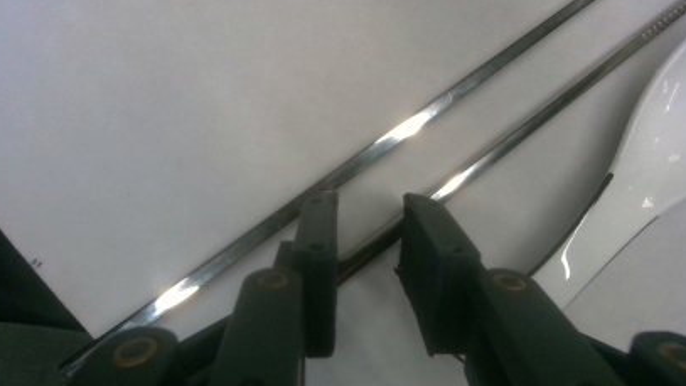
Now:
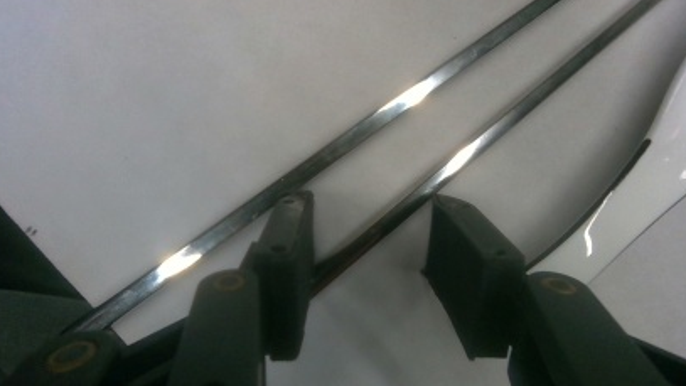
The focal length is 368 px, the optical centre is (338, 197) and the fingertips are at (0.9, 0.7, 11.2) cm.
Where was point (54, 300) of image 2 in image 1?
[54, 332]
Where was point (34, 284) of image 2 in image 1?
[33, 315]
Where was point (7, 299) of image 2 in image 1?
[5, 331]
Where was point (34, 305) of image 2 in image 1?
[32, 338]
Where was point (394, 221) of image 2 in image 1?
[387, 240]
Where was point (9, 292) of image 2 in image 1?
[7, 324]
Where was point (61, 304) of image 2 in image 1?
[60, 335]
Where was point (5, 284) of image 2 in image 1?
[3, 316]
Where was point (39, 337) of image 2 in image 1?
[33, 370]
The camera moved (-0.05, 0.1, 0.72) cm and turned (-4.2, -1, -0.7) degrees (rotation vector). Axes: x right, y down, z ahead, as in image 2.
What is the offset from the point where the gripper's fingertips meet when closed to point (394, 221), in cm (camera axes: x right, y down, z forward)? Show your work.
Match in image 1: (387, 240)
Lens distortion: small
With the camera's turn undone = (387, 240) rotated by (4.2, 1, 0.7) degrees = (393, 214)
Disparity in y = 214 - 221 = -7 px, too small to triangulate
Depth ≈ 10.8 cm
Right of the camera = (x - centre x) × depth / focal length = (394 - 338) × 10.8 / 368 = 1.6 cm
Down from the camera = (y - centre y) × depth / focal length = (221 - 197) × 10.8 / 368 = 0.7 cm
Offset = (right, down, depth) - fingertips = (1.6, 0.7, 10.8) - (0.9, 0.7, 11.2) = (0.7, 0.0, -0.4) cm
Would the fingertips close on that exact spot? yes
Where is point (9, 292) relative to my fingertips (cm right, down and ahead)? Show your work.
Match in image 1: (7, 324)
Lens distortion: small, but there's too little parallax to triangulate reliably
Depth ≈ 16.9 cm
Right of the camera ≈ -15.3 cm
Down from the camera ≈ 4.4 cm
Offset = (right, down, depth) - fingertips = (-15.3, 4.4, 16.9) - (0.9, 0.7, 11.2) = (-16.2, 3.7, 5.7) cm
Would the fingertips close on that exact spot? no
